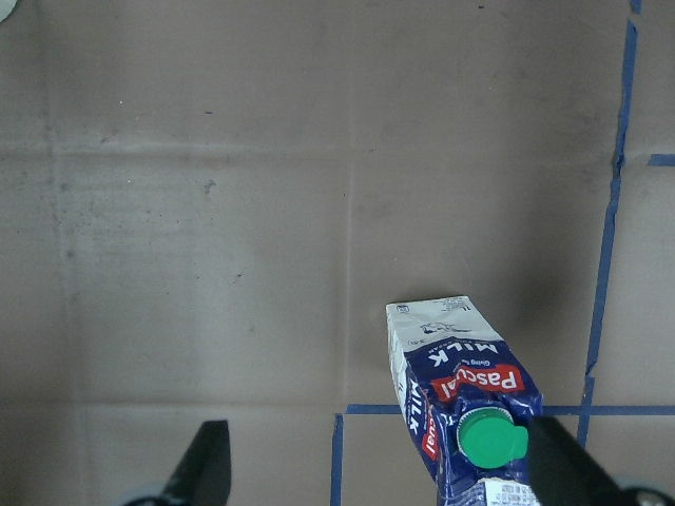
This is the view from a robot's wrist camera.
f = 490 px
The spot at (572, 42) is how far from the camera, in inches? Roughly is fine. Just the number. 16
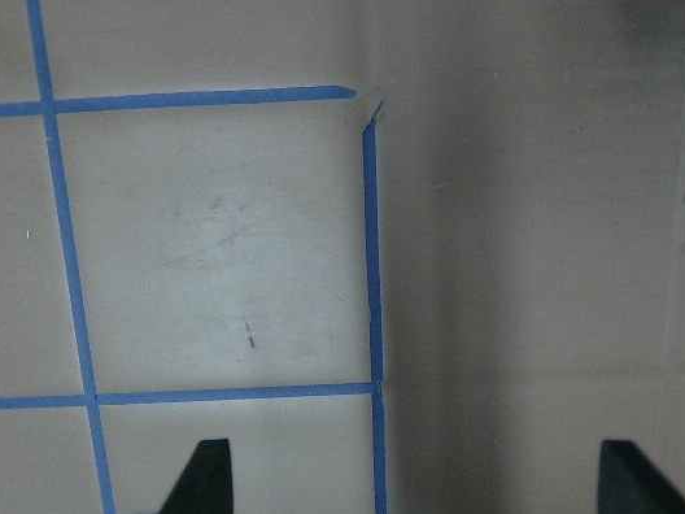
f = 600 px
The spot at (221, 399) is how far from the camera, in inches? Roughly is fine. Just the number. 20
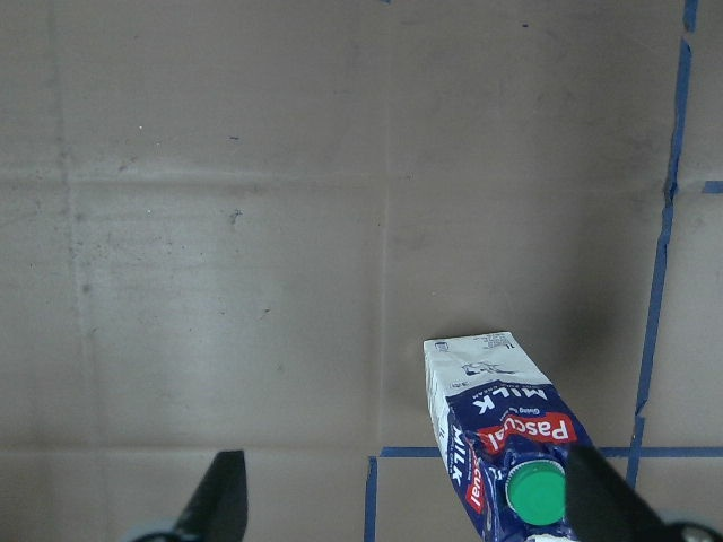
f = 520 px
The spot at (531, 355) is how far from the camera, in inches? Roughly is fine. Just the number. 18
